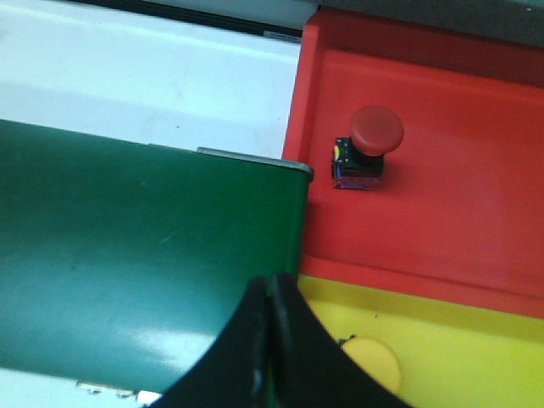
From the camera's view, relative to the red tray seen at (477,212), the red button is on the left.
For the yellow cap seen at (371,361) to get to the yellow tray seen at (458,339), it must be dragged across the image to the right.
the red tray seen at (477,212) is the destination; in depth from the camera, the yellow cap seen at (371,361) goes farther
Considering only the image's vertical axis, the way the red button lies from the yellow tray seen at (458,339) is up.
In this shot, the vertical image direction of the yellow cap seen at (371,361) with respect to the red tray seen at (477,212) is down.
